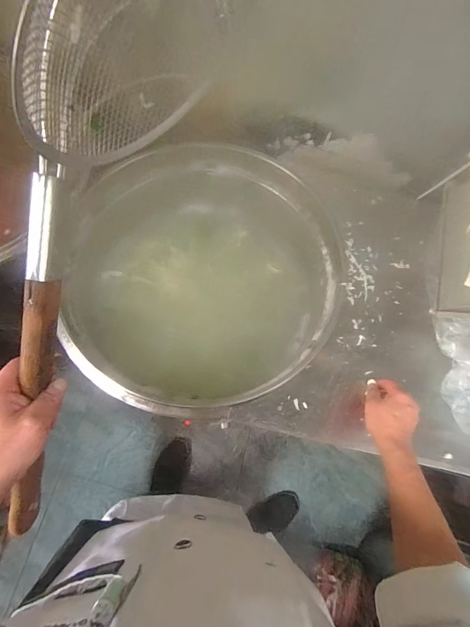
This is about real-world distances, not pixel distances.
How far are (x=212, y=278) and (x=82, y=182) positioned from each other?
1.155 feet

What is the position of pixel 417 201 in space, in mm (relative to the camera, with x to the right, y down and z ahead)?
(389, -239, 723)

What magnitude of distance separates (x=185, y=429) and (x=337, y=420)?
79.6cm

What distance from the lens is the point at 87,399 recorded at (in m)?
1.23

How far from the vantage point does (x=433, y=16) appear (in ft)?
1.88

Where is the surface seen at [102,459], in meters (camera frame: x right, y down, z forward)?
(-0.459, 0.508, 1.181)

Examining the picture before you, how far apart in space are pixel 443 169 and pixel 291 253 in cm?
34.5

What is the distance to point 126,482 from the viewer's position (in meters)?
1.15

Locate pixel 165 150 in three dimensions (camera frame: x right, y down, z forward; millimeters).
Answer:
(-146, -340, 709)

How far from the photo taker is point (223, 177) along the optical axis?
78.6 centimetres

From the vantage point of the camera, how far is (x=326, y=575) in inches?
41.23

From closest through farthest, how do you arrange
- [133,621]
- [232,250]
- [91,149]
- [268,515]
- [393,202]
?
[133,621] → [91,149] → [393,202] → [232,250] → [268,515]

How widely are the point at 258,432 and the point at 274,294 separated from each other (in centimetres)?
62.7

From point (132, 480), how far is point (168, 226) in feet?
2.85

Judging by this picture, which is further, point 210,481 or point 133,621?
point 210,481

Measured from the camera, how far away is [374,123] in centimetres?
69.9

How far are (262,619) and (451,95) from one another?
809 mm

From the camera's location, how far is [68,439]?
118.5 cm

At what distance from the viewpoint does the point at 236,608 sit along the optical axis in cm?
23.1

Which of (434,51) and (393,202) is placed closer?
(434,51)

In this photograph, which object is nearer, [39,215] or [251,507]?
[39,215]

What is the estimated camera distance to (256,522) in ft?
3.66

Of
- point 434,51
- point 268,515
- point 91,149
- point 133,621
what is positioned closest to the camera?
point 133,621
